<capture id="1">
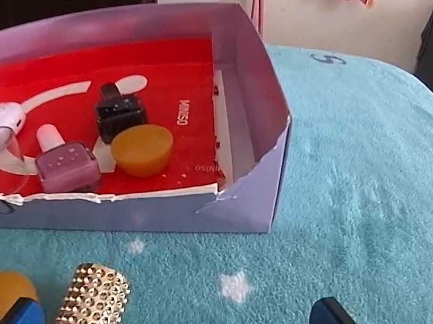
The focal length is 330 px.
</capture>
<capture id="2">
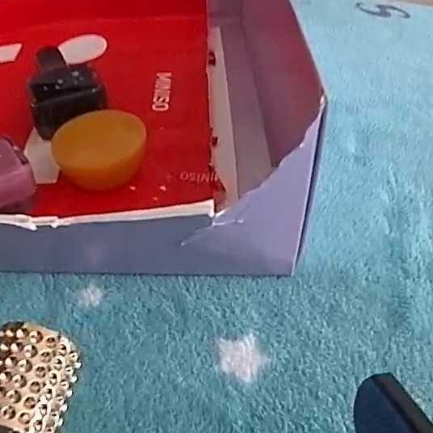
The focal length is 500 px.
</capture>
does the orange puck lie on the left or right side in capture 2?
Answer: left
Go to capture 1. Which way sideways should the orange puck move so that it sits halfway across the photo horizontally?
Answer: right
